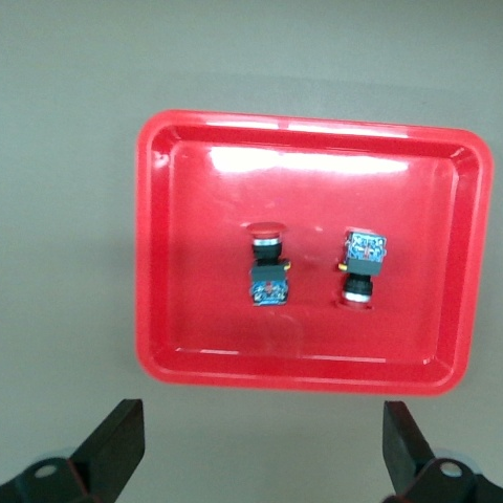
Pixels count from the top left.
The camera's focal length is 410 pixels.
Question: Can you see if the red tray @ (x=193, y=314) is left of the fingertips?
Answer: Yep

Question: Tool tip moves 10 centimeters along its heading. Still short of the red tray afterwards?
Answer: Yep

